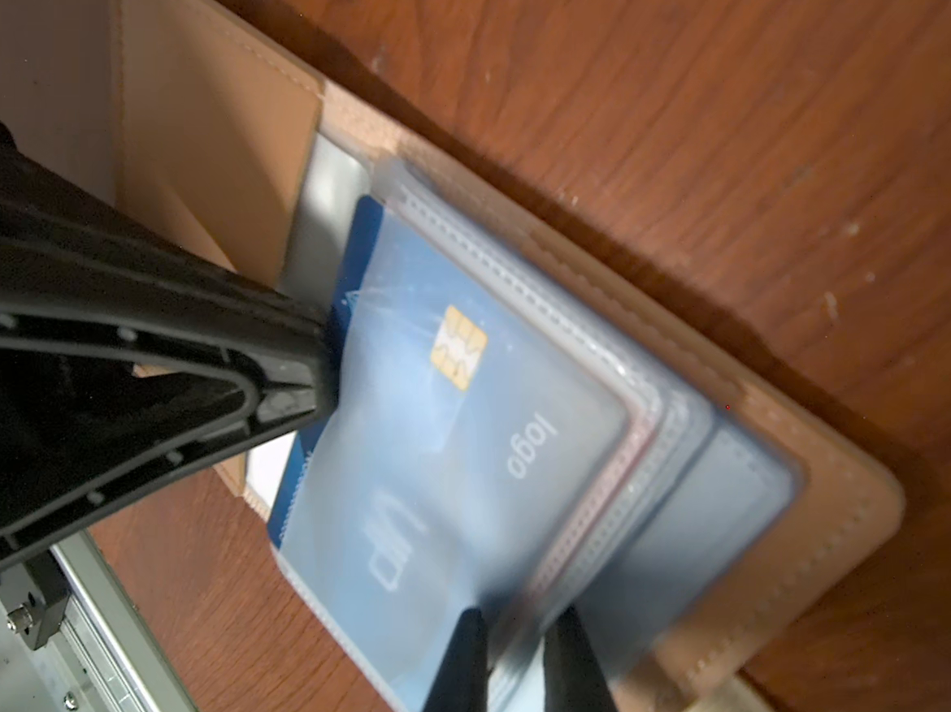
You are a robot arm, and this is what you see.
Compute the displacement from the fingertips to the blue card at (443, 430) in the end-effector frame. Report lengths in inches.
Answer: left 0.5 in / up 1.1 in / forward 0.6 in
